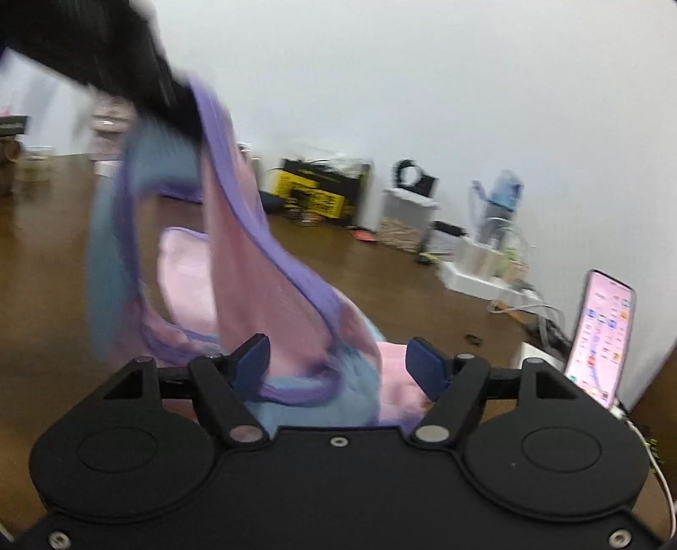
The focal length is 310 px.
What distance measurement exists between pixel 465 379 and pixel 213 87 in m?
0.890

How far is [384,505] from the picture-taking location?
40mm

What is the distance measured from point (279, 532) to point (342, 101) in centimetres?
75.9

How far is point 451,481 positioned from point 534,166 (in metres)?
0.761

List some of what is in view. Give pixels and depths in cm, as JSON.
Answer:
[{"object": "brown table", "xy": [381, 288], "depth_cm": 45.0}]

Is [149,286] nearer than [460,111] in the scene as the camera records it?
Yes

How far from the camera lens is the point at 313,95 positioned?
66.6 cm

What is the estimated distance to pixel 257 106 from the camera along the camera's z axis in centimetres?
69.6

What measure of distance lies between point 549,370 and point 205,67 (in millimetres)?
946

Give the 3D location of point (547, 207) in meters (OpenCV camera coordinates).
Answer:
(0.490, -0.151, 0.625)

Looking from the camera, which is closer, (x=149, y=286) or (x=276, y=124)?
(x=149, y=286)

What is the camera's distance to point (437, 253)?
652 millimetres

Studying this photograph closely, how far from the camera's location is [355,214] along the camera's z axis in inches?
26.70

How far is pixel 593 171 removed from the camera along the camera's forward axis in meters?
0.563

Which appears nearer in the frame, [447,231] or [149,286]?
[149,286]

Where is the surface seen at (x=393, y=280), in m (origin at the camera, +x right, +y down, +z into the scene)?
(0.083, 0.015, 0.493)

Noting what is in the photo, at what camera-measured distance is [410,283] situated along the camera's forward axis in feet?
1.647

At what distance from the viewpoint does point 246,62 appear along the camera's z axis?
2.171 feet
